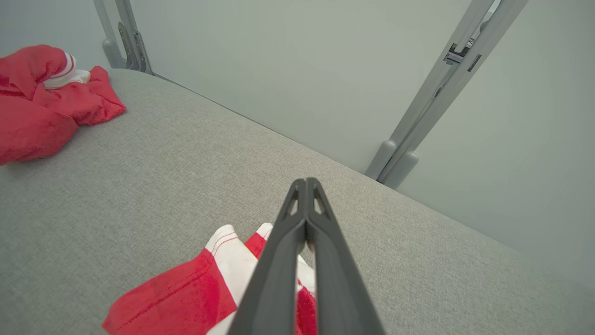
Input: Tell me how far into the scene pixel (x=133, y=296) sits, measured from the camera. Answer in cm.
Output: The camera is 15.7 cm from pixel (x=133, y=296).
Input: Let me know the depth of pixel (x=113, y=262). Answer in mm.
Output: I'd estimate 209 mm.
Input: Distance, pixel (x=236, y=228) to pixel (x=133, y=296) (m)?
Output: I'd say 0.110 m.
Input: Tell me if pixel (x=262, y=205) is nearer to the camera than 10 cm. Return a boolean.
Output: false
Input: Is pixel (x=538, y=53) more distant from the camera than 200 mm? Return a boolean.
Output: true
